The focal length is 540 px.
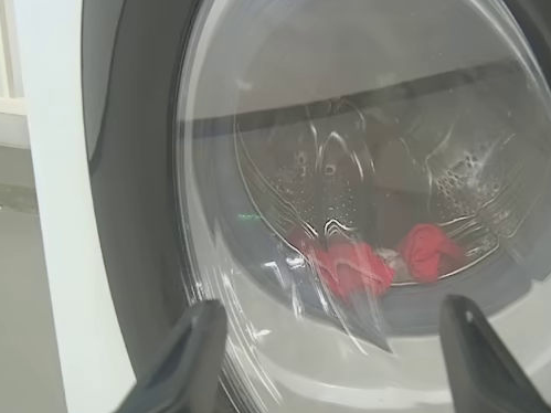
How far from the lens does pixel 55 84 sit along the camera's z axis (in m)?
0.437

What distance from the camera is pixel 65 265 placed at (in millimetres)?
503

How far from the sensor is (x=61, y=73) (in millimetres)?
431

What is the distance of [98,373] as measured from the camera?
0.546 metres

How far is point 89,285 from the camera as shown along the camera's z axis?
0.507 m
